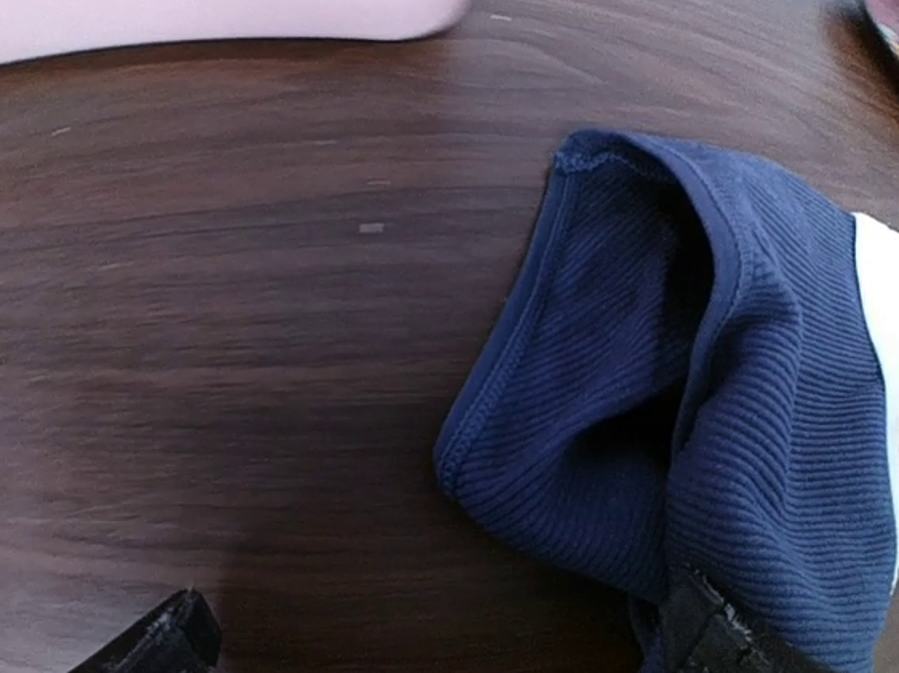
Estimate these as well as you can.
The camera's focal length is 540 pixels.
In the wrist camera frame, the gripper points at the cloth at x=680, y=398 by going up.
With the gripper as reference, the cloth at x=680, y=398 sits to the right.
The approach depth from the fingertips to the cloth at x=680, y=398 is about 0.032 m.
